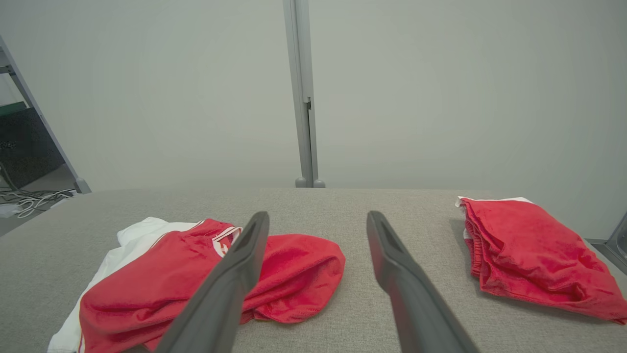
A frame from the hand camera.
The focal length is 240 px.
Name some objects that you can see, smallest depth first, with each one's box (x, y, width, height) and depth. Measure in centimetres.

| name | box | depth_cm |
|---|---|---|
| folded red garment | [79, 219, 266, 134] | 21.9 |
| folded red garment | [461, 198, 166, 127] | 25.3 |
| red and white garment | [47, 217, 154, 136] | 32.1 |

